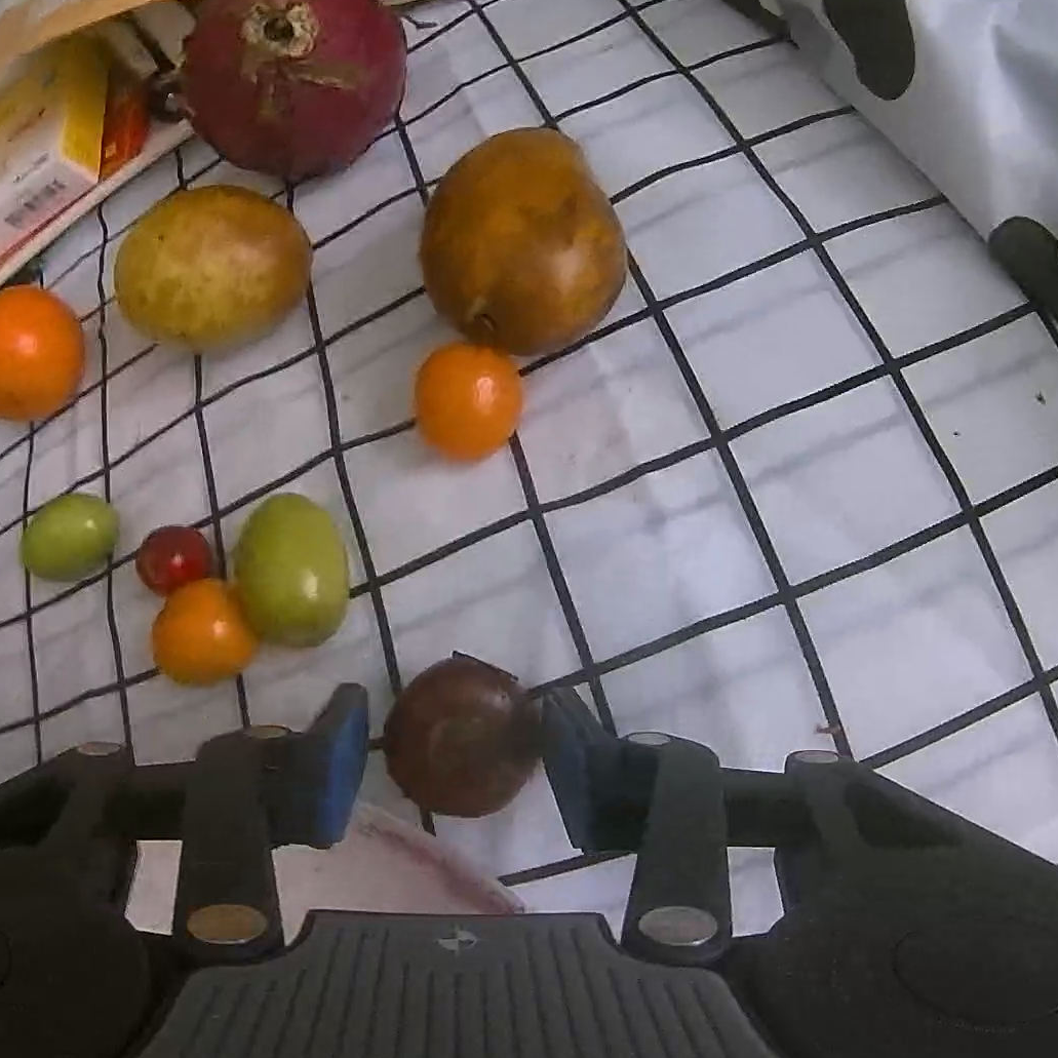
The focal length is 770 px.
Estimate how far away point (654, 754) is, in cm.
9.4
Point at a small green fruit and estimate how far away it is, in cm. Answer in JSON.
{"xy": [68, 539], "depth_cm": 22.2}
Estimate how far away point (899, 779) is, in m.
0.130
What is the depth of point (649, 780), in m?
0.093
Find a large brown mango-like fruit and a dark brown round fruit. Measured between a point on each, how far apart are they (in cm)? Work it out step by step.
Large brown mango-like fruit: pixel (524, 238), depth: about 16.4 cm
Dark brown round fruit: pixel (462, 734), depth: about 14.7 cm
Offset in the image plane: about 10.6 cm
Depth offset = 16.4 - 14.7 = 1.7 cm
Distance = sqrt(offset in the image plane^2 + depth offset^2) = sqrt(10.6^2 + 1.7^2) = 10.7 cm
